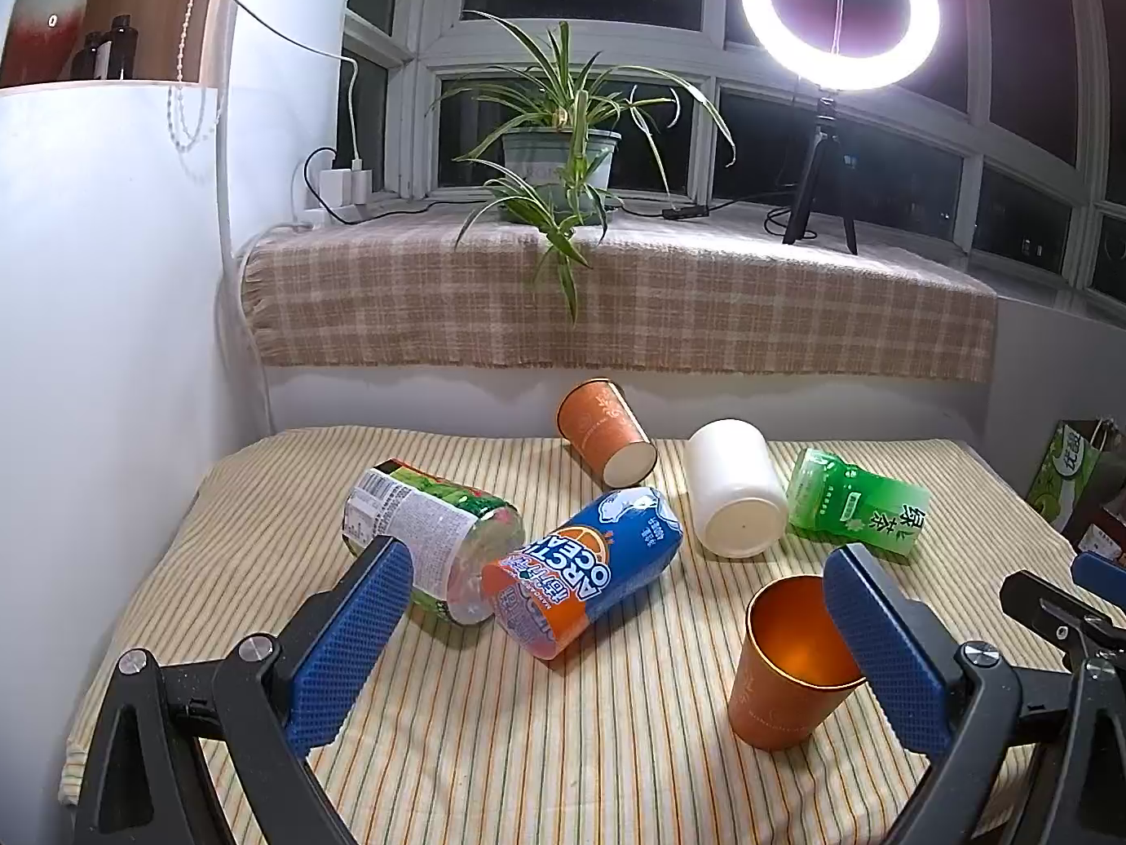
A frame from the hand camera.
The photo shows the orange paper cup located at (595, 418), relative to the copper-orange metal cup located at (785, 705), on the left.
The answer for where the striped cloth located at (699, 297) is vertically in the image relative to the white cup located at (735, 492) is up.
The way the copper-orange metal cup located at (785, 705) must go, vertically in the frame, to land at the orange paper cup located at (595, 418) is up.
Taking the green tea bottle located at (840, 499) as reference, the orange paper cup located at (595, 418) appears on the left side in the photo.
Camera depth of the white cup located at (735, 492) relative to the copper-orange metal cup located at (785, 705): farther.
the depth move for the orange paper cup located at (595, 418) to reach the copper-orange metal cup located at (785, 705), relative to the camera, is closer
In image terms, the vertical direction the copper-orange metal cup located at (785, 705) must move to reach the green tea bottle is up.
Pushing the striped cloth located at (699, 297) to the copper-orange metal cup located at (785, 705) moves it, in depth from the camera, closer
